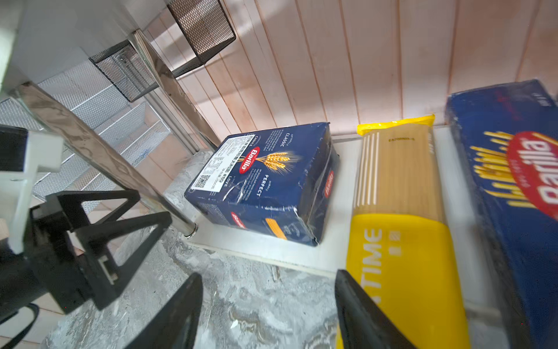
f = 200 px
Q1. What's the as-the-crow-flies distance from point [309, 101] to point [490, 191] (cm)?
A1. ~35 centimeters

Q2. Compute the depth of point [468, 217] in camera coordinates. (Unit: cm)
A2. ~18 centimeters

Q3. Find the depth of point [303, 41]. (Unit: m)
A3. ~0.37 meters

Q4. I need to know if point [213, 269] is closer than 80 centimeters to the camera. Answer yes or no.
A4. Yes

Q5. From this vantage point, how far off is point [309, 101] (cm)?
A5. ~45 centimeters

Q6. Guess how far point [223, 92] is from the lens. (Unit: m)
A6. ~0.56 meters

